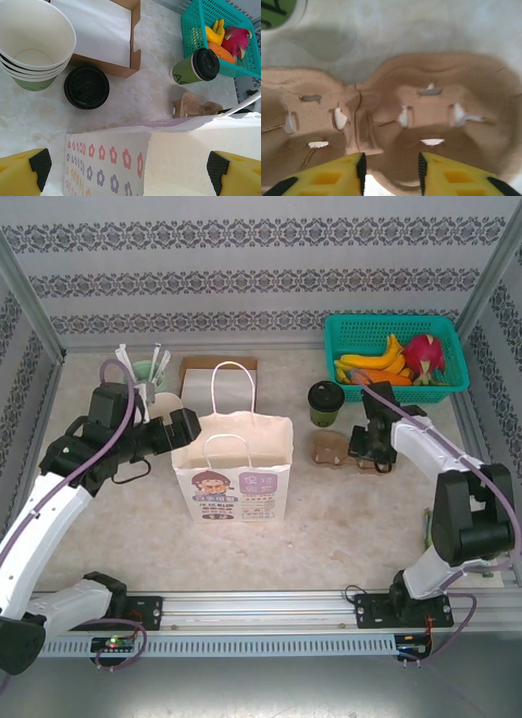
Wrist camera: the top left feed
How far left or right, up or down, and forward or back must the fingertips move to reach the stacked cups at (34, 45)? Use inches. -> 6.0 inches to the left / 1.5 inches up / 7.8 inches forward.
